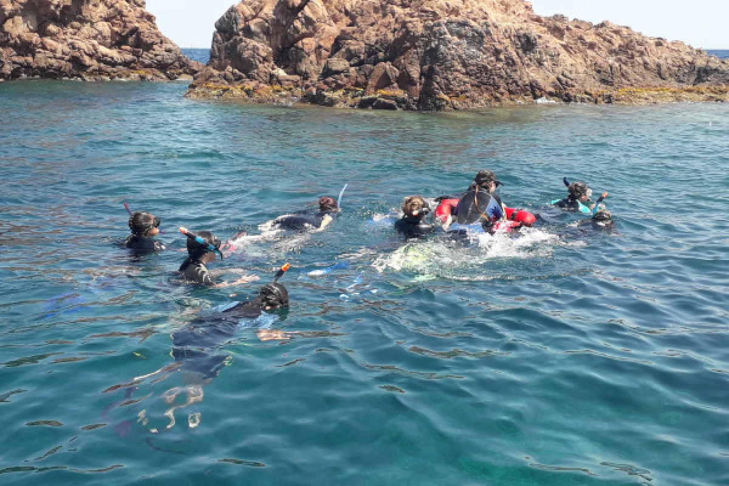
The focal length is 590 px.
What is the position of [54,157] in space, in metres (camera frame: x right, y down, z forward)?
(-9.59, -2.66, 18.23)

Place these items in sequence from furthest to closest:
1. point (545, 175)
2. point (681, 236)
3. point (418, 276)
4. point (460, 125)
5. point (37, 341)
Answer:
point (460, 125) > point (545, 175) > point (681, 236) > point (418, 276) > point (37, 341)

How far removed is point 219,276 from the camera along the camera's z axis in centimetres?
884

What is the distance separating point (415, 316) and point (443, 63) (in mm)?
27589

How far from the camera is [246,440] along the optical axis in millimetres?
4887

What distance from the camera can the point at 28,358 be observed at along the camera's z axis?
6219 millimetres

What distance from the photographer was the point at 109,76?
50.2 m

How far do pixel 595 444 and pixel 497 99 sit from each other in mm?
30831

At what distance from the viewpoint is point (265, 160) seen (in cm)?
1888

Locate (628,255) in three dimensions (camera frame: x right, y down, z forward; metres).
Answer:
(4.56, 0.22, 10.18)

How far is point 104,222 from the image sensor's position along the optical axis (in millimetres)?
12039

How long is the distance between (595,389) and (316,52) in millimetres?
35489

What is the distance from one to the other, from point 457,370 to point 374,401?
1099 mm

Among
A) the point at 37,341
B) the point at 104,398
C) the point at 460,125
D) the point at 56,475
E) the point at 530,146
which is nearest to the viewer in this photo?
the point at 56,475

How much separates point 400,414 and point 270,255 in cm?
514

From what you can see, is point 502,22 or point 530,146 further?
point 502,22

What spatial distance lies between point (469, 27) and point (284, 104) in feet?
37.5

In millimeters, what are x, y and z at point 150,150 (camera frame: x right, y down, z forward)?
(-7360, -3184, 20234)

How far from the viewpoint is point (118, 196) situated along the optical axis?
1416 cm

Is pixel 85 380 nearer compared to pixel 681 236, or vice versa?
pixel 85 380

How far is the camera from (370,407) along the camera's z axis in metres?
5.42

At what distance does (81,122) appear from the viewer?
1007 inches

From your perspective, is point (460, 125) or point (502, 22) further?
point (502, 22)
